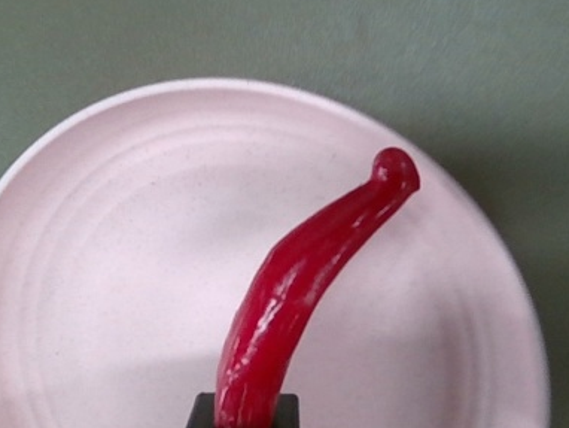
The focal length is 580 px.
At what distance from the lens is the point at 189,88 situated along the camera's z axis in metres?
0.17

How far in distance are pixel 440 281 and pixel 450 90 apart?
5.9 centimetres

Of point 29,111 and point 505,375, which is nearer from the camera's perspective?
point 505,375

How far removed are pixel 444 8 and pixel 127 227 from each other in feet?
0.41

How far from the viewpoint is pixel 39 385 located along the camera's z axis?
8.23 inches

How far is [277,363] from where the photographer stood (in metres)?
0.14

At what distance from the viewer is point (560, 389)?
0.19 meters

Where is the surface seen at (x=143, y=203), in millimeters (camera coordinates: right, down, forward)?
(-47, -3, 193)

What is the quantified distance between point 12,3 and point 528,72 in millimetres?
174

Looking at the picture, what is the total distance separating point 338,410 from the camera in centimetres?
19.4

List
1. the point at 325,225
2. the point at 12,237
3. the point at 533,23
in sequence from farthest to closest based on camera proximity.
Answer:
the point at 12,237 → the point at 533,23 → the point at 325,225

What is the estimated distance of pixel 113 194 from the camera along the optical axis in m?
0.19

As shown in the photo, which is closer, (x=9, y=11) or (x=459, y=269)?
(x=459, y=269)

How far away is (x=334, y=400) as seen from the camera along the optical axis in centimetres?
19.4

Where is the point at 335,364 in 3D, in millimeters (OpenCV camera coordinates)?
(17, 50, 192)

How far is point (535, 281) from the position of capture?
0.598 ft

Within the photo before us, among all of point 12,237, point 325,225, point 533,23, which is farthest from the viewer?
point 12,237

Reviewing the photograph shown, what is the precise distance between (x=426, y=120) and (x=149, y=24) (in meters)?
0.10

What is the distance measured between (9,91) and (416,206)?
0.15 metres

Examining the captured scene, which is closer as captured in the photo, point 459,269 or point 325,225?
point 325,225

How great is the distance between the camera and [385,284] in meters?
0.18

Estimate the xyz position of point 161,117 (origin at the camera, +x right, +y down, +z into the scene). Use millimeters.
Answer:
(-38, -30, 177)

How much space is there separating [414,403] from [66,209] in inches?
5.20
